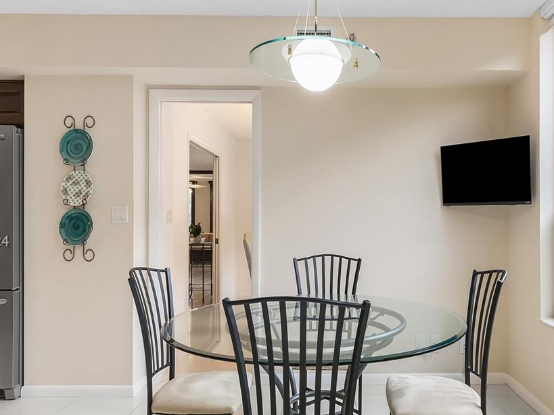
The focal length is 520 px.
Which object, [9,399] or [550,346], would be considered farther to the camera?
[9,399]

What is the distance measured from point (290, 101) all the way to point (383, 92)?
71 cm

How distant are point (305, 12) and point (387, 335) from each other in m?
2.29

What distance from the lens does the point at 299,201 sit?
3.97 meters

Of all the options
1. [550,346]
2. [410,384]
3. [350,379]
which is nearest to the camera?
[350,379]

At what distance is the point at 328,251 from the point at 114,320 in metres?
1.62

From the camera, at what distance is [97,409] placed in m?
3.54

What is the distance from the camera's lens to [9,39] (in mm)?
3721

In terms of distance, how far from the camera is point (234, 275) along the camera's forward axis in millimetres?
6875

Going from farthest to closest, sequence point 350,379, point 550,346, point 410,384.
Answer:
point 550,346 → point 410,384 → point 350,379

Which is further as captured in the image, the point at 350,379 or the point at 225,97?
the point at 225,97

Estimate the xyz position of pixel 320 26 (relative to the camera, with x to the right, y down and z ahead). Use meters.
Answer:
(0.32, -1.24, 3.65)

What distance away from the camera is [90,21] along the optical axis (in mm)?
3695

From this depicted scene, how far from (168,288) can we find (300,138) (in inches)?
66.3

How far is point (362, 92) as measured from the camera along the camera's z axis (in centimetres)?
396

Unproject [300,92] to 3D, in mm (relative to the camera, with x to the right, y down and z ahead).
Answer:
(202, -862, 4014)

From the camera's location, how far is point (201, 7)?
3.50 m

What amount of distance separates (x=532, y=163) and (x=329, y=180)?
1.45 metres

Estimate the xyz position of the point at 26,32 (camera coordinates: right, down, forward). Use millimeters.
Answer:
(-1619, -1134, 3709)

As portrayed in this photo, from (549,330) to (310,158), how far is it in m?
2.06

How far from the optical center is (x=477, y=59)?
3.46 metres

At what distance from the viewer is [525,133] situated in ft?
11.4

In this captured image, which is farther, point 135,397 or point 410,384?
point 135,397
